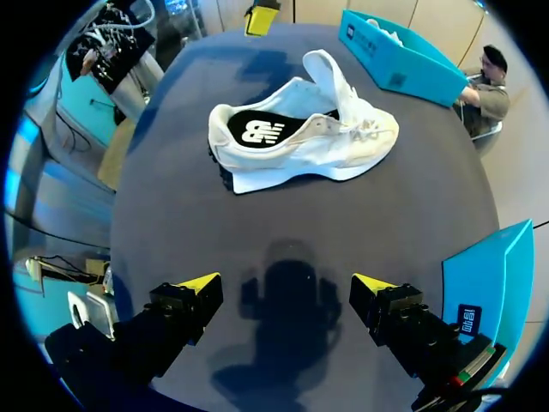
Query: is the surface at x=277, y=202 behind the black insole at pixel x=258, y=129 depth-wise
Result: Yes.
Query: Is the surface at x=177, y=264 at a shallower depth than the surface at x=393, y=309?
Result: No.
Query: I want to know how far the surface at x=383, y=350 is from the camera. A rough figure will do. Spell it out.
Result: Nineteen centimetres.
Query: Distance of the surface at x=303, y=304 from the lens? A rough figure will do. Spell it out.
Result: Twenty-two centimetres.
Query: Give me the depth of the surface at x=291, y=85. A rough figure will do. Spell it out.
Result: Eighteen centimetres.
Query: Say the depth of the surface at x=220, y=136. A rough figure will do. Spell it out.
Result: Seventeen centimetres.
